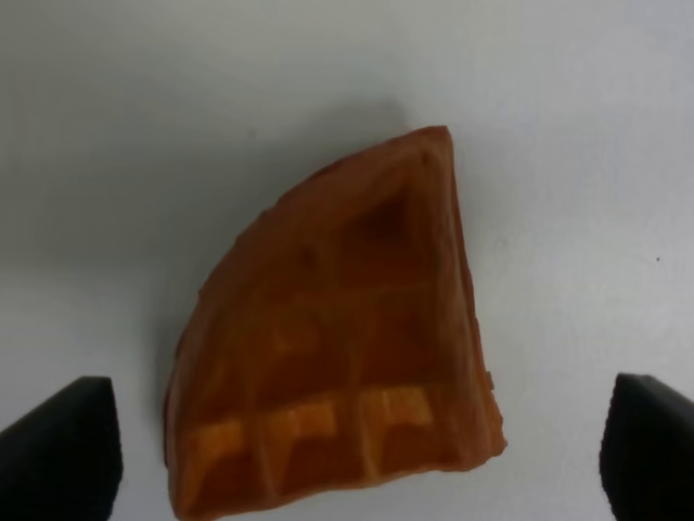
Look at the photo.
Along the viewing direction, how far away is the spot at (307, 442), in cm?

15.0

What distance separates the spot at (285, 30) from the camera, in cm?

15.6

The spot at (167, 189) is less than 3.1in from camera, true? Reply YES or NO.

NO

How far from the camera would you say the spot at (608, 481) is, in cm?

12.0

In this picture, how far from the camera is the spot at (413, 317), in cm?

13.9

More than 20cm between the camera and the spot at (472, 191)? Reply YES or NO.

NO

